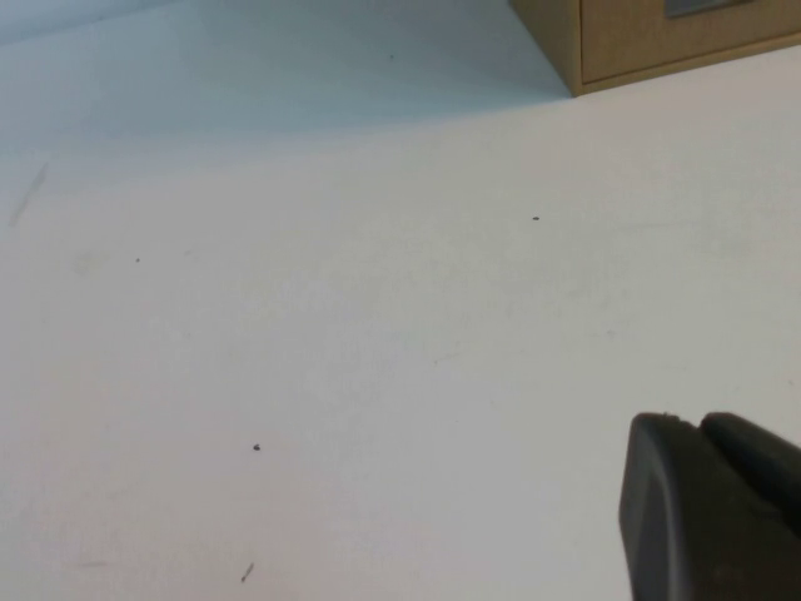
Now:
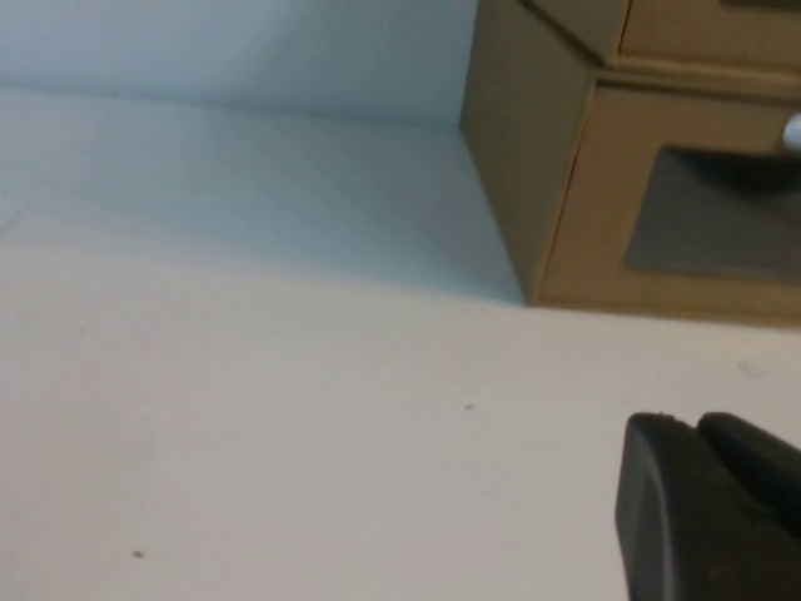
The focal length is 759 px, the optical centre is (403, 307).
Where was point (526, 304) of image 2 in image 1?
[569, 95]
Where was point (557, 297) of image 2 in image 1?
[601, 75]
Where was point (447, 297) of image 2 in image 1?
[482, 112]
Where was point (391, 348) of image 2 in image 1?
[434, 182]
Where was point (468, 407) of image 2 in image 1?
[528, 219]
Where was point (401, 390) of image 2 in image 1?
[453, 221]
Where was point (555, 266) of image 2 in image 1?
[590, 40]
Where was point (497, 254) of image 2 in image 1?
[527, 50]
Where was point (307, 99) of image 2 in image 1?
out of view
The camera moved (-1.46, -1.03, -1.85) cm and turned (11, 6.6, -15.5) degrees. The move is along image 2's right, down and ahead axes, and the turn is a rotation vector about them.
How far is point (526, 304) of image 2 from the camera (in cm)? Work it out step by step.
Match in image 1: (569, 95)
Lens distortion: small
Corrected for the turn = (569, 95) rotated by (-11, -6.6, 15.5) degrees = (505, 285)
Disparity in x = 505 - 526 = -21 px
Pixels from centre = 505 - 403 = 102 px
Depth = (focal length * move right - pixels from centre * move ahead) / disparity = (759 * (-1.46) - 102 * (-1.85)) / (-21) = (-1108.14 - (-188.7)) / (-21) = -919.44 / (-21) = 43.8 cm
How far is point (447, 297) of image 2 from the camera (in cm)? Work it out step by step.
Match in image 1: (482, 112)
Lens distortion: small
Corrected for the turn = (482, 112) rotated by (-11, -6.6, 15.5) degrees = (422, 277)
Disparity in x = 422 - 447 = -25 px
Pixels from centre = 422 - 403 = 19 px
Depth = (focal length * move right - pixels from centre * move ahead) / disparity = (759 * (-1.46) - 19 * (-1.85)) / (-25) = (-1108.14 - (-35.15)) / (-25) = -1072.99 / (-25) = 42.9 cm
